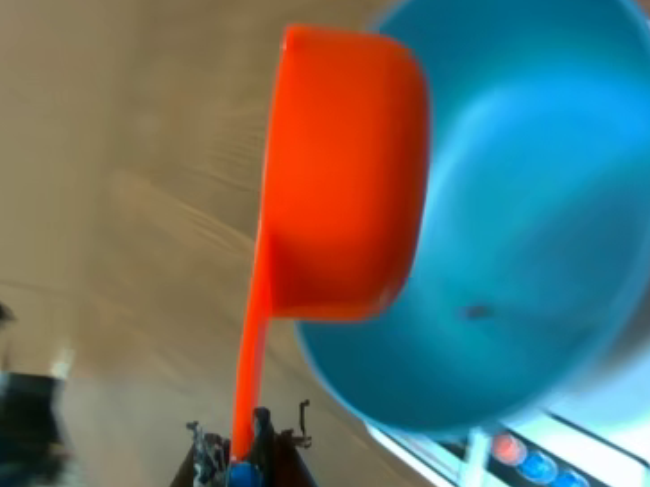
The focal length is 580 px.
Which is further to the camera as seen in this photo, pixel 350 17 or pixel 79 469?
pixel 79 469

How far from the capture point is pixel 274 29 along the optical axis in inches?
21.67

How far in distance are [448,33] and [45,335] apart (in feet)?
2.900

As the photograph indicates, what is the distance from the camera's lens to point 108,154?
907mm

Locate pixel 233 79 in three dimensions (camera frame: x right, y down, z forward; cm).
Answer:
(-9.6, -17.0, 60.0)

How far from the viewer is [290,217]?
0.102 meters

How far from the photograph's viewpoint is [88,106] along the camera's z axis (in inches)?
34.30

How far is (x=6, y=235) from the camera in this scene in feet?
2.809

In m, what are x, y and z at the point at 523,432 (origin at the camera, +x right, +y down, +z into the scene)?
(0.083, 0.080, 0.253)

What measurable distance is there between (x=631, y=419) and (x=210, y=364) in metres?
0.378

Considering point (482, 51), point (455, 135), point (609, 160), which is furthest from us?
point (455, 135)

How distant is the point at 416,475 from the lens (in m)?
0.318

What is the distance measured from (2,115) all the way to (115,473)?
21.09 inches

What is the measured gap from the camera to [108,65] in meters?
0.868

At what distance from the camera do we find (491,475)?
264mm

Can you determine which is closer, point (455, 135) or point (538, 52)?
point (538, 52)

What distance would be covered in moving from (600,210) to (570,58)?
2.35 inches

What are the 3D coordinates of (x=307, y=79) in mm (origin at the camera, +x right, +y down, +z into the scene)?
(-3, -29, 103)

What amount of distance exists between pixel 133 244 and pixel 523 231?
24.10 inches

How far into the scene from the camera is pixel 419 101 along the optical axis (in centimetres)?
11.0

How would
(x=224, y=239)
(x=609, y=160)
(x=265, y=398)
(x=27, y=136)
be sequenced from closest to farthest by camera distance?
(x=609, y=160), (x=265, y=398), (x=224, y=239), (x=27, y=136)

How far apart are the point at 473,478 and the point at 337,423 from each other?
120 millimetres
